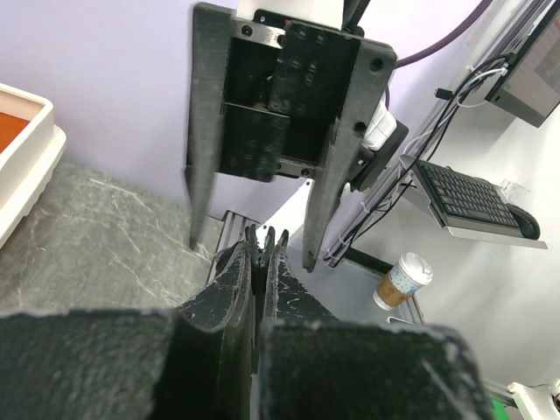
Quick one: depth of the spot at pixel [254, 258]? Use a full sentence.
The spot at pixel [254, 258] is at a depth of 12.4 centimetres.
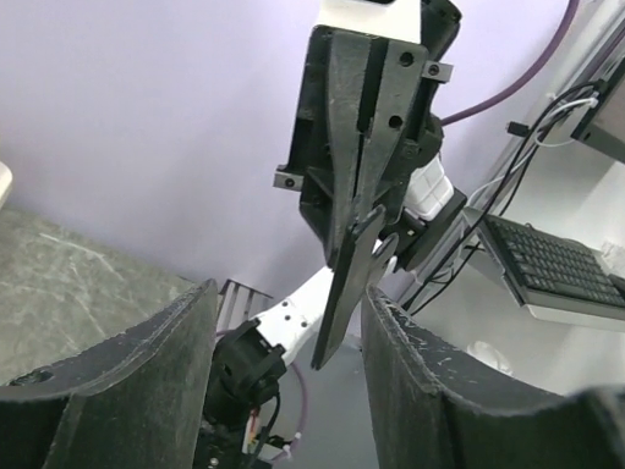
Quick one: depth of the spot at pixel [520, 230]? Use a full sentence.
The spot at pixel [520, 230] is at a depth of 72.7 centimetres.
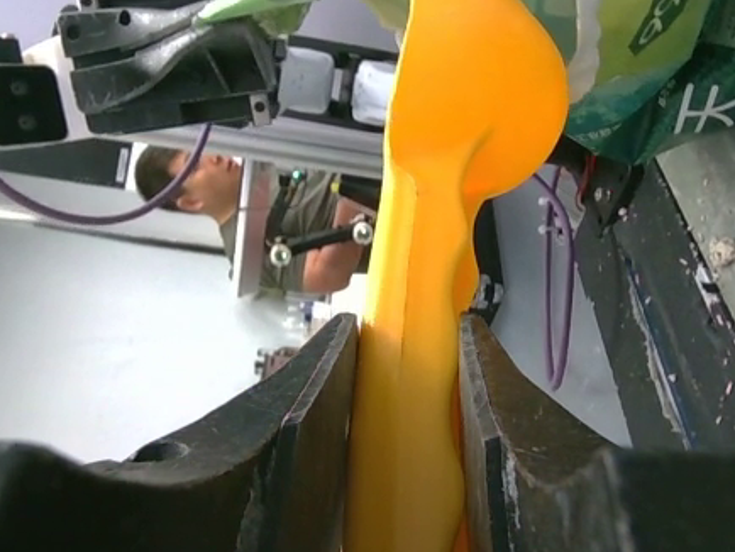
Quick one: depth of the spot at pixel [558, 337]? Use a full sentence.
The spot at pixel [558, 337] is at a depth of 56.4 centimetres.
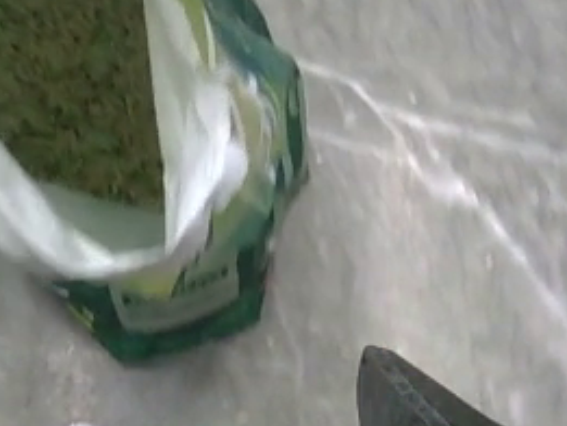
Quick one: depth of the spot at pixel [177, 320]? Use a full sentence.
The spot at pixel [177, 320] is at a depth of 30.8 centimetres.
